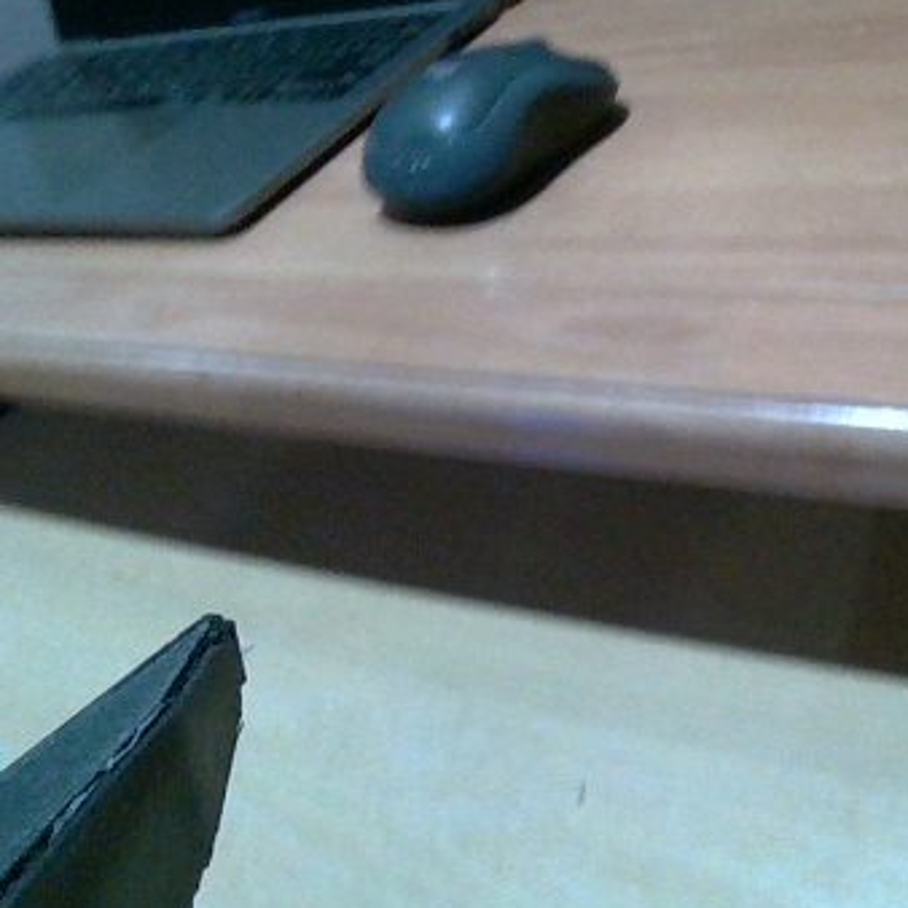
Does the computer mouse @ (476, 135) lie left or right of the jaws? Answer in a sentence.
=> Pretty sure it's left.
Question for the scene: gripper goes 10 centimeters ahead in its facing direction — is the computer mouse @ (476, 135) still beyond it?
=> Yes
